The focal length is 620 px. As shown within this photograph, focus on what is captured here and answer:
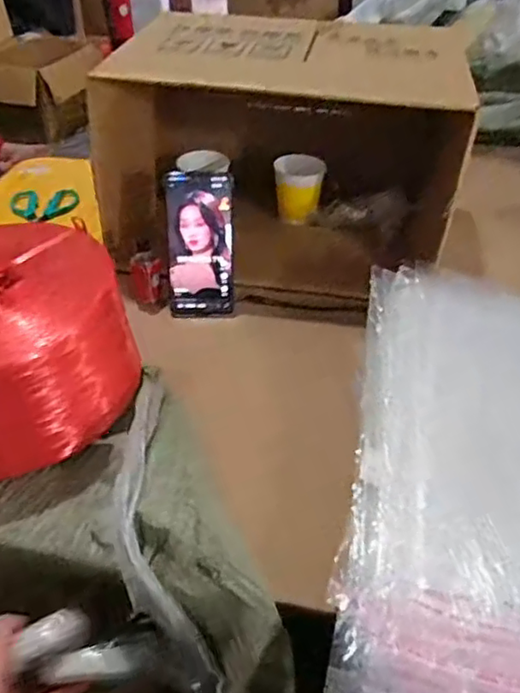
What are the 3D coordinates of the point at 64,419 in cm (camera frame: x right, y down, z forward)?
(-19.2, 7.2, 60.6)

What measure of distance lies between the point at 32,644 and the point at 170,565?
0.133m

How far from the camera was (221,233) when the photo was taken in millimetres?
713

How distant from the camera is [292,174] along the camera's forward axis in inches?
34.55

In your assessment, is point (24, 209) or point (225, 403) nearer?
point (225, 403)

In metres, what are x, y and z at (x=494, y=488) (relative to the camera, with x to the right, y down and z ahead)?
(0.192, 0.116, 0.508)

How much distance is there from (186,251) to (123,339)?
15.8 centimetres

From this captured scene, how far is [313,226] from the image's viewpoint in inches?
33.85

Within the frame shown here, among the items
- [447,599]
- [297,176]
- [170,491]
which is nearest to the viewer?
[447,599]

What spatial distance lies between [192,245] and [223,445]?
23.7 cm

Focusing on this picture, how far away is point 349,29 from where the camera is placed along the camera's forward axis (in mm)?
813

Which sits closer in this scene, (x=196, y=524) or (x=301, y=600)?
(x=196, y=524)

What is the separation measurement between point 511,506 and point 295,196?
53.7cm

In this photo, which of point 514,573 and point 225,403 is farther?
point 225,403

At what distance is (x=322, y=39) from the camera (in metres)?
0.779

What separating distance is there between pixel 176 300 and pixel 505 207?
23.12 inches

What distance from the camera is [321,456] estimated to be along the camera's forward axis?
619 millimetres

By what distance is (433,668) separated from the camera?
0.410 metres

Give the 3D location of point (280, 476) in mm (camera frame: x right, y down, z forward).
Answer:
(20, 131, 623)

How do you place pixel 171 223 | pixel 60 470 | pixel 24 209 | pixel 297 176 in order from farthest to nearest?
pixel 24 209
pixel 297 176
pixel 171 223
pixel 60 470

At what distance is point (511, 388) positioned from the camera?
22.58 inches

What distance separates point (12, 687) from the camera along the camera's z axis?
48.6cm

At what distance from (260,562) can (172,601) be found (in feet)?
0.460
